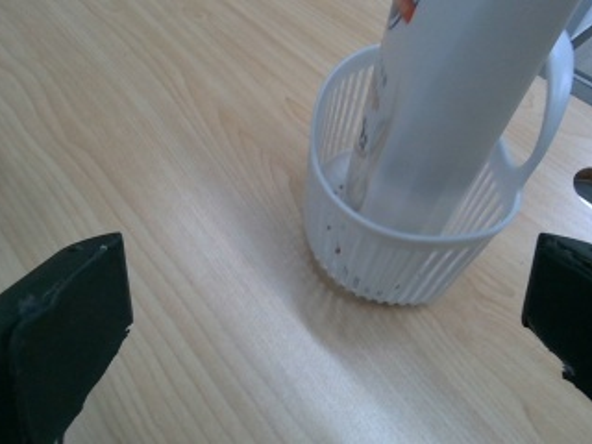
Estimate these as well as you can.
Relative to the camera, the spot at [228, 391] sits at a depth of 215 millimetres.
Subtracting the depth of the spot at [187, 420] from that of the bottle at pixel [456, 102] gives -72 millimetres.
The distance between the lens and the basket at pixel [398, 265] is 190 millimetres.
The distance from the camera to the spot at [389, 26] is 152 millimetres.
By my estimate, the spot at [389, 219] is 190 millimetres from the camera.
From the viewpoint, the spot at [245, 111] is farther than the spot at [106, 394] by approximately 124 millimetres.
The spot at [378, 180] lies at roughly 180 millimetres from the camera.
